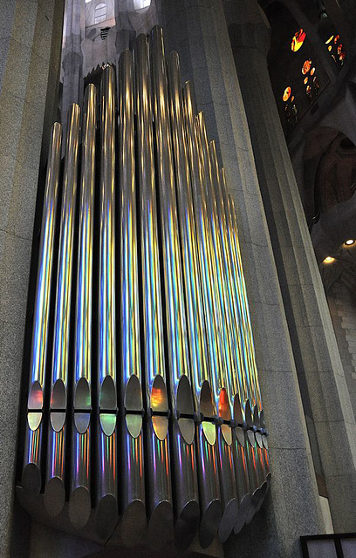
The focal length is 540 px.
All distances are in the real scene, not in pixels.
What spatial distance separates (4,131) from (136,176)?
3.08ft

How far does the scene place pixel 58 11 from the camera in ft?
16.5

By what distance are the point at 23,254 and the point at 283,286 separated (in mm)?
5464

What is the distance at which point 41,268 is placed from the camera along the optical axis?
3.13 metres

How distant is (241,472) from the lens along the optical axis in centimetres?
290

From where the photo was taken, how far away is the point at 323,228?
53.6 ft

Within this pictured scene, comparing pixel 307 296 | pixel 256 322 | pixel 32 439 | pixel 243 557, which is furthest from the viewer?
pixel 307 296

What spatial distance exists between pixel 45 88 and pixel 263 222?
83.5 inches

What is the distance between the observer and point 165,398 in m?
2.81

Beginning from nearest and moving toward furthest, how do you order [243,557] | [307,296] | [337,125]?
[243,557] < [307,296] < [337,125]

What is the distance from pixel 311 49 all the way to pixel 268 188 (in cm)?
817

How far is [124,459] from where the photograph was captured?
2594 millimetres

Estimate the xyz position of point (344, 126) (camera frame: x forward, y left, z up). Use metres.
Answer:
(13.47, -4.15, 3.80)

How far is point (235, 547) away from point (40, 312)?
189cm

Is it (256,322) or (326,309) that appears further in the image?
(326,309)

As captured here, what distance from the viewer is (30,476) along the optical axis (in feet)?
8.28

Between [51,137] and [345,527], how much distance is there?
521 cm

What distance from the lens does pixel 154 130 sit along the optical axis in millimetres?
4312

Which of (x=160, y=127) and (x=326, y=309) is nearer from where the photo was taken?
(x=160, y=127)

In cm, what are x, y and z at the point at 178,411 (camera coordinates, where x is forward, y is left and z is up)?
(282, 0, -69)

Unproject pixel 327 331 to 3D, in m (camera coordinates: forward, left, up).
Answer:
(7.89, -2.19, -0.77)

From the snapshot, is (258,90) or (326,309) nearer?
(326,309)

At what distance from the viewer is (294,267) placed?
27.1 ft
